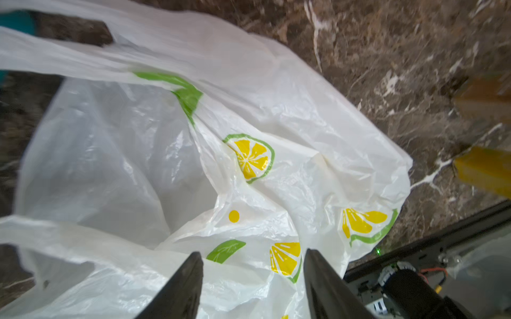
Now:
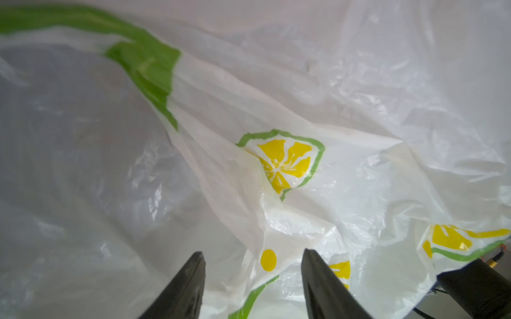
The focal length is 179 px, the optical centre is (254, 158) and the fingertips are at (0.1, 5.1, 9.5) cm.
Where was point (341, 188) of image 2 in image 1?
[288, 186]
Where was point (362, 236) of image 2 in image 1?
[309, 227]
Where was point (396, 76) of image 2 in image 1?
[306, 113]
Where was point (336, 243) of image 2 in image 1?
[289, 228]
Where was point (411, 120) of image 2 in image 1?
[319, 139]
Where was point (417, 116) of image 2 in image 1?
[322, 137]
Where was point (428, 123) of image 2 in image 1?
[328, 141]
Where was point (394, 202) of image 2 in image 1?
[324, 196]
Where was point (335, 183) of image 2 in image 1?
[284, 178]
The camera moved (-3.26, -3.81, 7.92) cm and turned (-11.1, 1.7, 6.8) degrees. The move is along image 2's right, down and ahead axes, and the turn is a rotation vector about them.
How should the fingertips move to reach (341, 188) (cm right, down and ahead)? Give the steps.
Match in image 1: (288, 186)
Lens distortion: small
Without the rotation = (288, 186) rotated by (11.1, -1.7, -6.8) degrees = (283, 147)
Parallax in x = 283 - 341 = -58 px
Pixels from centre = 283 - 254 = 29 px
Depth = (focal length * move right - pixels from centre * move ahead) / parallax = (179 * (-3.26) - 29 * 7.92) / (-58) = (-583.54 - 229.68) / (-58) = -813.22 / (-58) = 14.0 cm
Right of the camera = (x - centre x) * depth / focal length = (341 - 254) * 14.0 / 179 = 6.8 cm
Down from the camera = (y - centre y) * depth / focal length = (188 - 158) * 14.0 / 179 = 2.3 cm
From the fingertips = (right, down, depth) - fingertips = (6.8, 2.3, 14.0) - (0.1, 5.1, 9.5) = (6.7, -2.8, 4.5) cm
Between the fingers? no
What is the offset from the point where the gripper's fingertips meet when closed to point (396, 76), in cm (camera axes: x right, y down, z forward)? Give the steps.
Match in image 1: (306, 113)
Lens distortion: small
Without the rotation = (306, 113) rotated by (11.1, -1.7, -6.8) degrees = (296, 68)
Parallax in x = 296 - 396 = -100 px
Pixels from centre = 296 - 254 = 42 px
Depth = (focal length * move right - pixels from centre * move ahead) / parallax = (179 * (-3.26) - 42 * 7.92) / (-100) = (-583.54 - 332.64) / (-100) = -916.18 / (-100) = 9.2 cm
Right of the camera ~ 7.3 cm
Down from the camera ~ -3.9 cm
From the fingertips = (right, down, depth) - fingertips = (7.3, -3.9, 9.2) - (0.1, 5.1, 9.5) = (7.2, -9.0, -0.3) cm
Between the fingers? no
